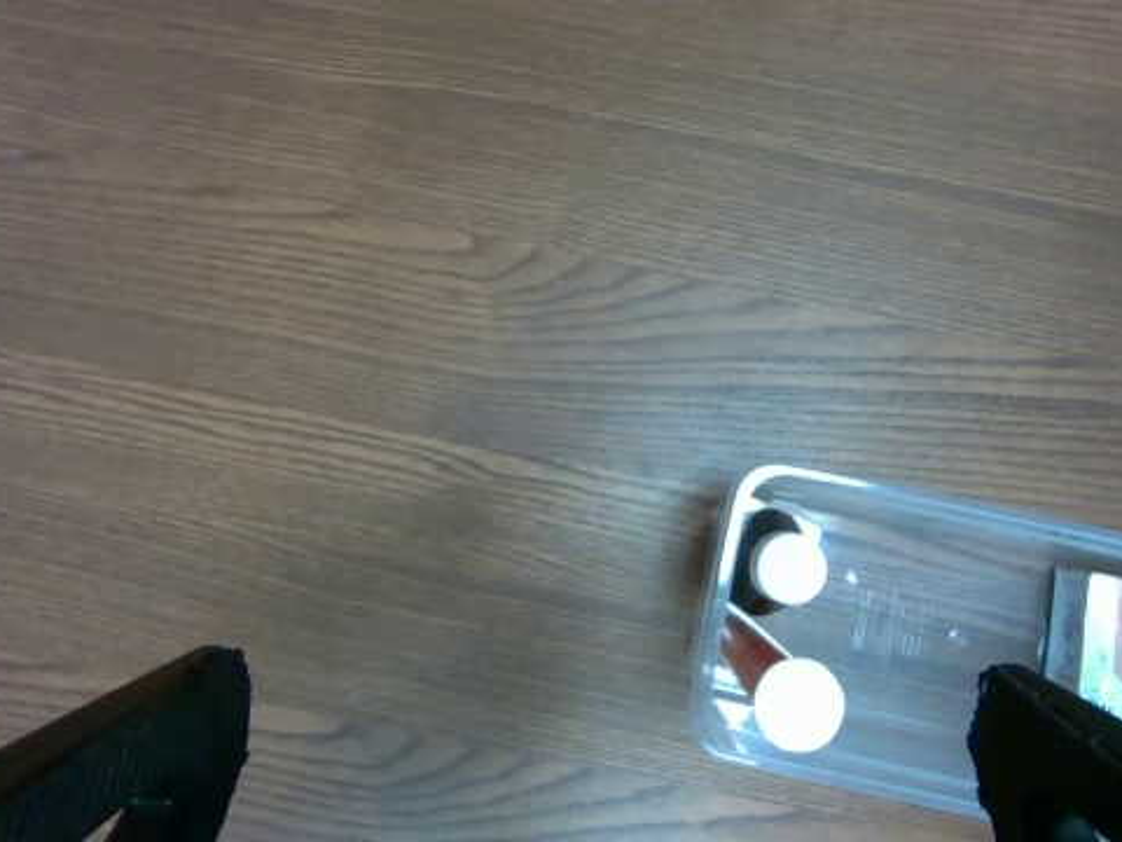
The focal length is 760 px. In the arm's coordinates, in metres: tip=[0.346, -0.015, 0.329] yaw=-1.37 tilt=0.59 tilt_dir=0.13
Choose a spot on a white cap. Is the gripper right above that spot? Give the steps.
White cap: pixel (800, 693)
Spot straight below the gripper: (576, 561)
Gap right in the image ~ 0.084 m
Gap up in the image ~ -0.043 m
Image right, in the arm's axes = (cos(yaw), sin(yaw)) = (cos(-1.37), sin(-1.37)) = (0.199, -0.980)
Image up, in the arm's axes = (-sin(yaw), cos(yaw)) = (0.980, 0.199)
Move = gap right * image right + gap up * image up = 0.084 * (0.199, -0.980) + (-0.043) * (0.980, 0.199) = (-0.025, -0.091) m
New position = tip + move = (0.346, -0.015) + (-0.025, -0.091) = (0.321, -0.106) m
Distance to move = sqrt((-0.025)**2 + (-0.091)**2) = 0.094 m
Lined up (within 0.02 m)? 0.094 >= 0.02, so no
